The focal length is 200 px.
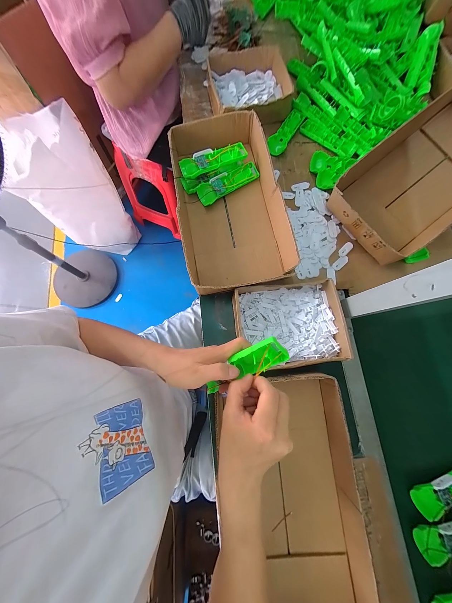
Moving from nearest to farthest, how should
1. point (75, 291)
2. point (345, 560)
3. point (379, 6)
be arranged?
point (345, 560)
point (379, 6)
point (75, 291)

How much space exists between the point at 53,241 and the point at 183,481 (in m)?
1.019

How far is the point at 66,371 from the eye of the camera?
23.1cm

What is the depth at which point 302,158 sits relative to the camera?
55.9 cm

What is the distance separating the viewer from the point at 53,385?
212 mm

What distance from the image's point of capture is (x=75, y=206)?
858 millimetres

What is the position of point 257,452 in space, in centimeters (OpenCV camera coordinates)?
(3.3, 15.8, 20.9)

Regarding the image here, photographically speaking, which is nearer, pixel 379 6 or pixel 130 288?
pixel 379 6

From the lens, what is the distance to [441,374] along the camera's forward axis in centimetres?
59.9

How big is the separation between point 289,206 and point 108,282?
1120mm

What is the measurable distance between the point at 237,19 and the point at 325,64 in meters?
0.327

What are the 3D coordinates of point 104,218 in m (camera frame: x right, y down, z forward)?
(-0.584, -0.400, 0.961)

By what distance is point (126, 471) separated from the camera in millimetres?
226

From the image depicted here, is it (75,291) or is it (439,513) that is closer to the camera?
(439,513)

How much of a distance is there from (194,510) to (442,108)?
1.761 m

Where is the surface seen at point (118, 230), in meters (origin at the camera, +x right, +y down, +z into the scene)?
(-0.569, -0.373, 1.054)

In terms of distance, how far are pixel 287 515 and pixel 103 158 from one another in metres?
1.512

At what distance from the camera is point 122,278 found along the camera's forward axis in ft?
3.929

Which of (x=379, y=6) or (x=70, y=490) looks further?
(x=379, y=6)

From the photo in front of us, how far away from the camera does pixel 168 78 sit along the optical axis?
0.595 metres

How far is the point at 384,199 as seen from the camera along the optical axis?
49.2 cm

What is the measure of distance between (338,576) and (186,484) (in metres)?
0.313

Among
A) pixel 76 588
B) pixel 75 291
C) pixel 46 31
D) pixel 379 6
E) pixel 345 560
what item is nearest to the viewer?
pixel 76 588
